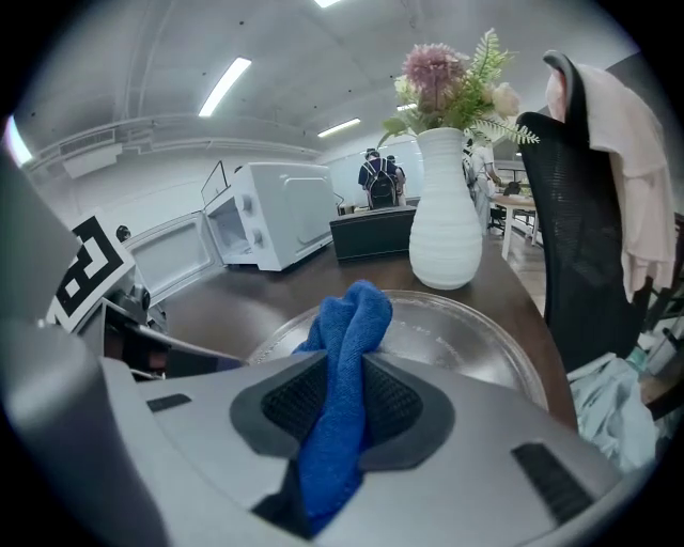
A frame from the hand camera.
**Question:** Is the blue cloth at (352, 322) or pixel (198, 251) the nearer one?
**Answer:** The blue cloth at (352, 322)

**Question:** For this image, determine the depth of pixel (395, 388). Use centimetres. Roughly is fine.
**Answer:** 7 cm

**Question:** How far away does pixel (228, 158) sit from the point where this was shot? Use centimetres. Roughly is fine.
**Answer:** 274 cm

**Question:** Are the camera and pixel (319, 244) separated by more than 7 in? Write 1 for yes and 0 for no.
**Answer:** 1

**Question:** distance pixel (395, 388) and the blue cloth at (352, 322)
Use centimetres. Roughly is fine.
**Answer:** 5 cm

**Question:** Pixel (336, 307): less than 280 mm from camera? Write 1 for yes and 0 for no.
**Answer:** 1

